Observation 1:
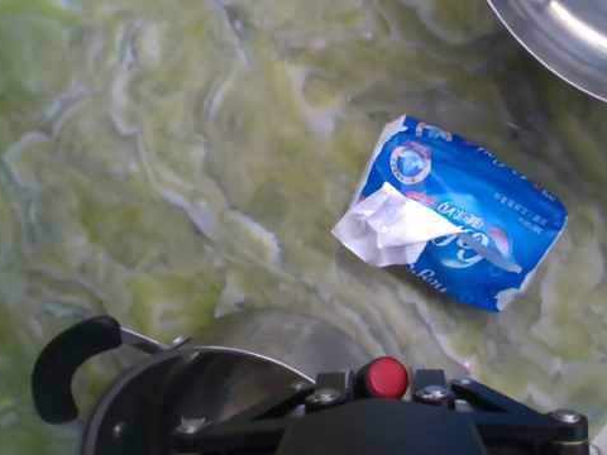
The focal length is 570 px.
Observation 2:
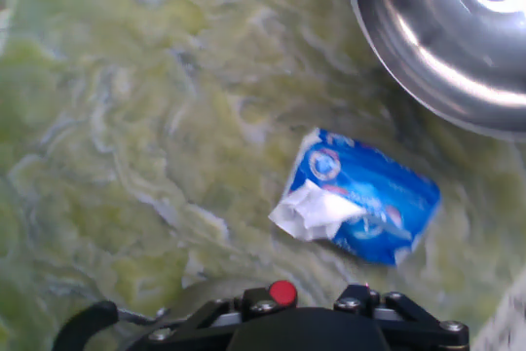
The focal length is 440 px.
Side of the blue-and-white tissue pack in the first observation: right.
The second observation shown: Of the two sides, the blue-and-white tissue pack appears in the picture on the right.
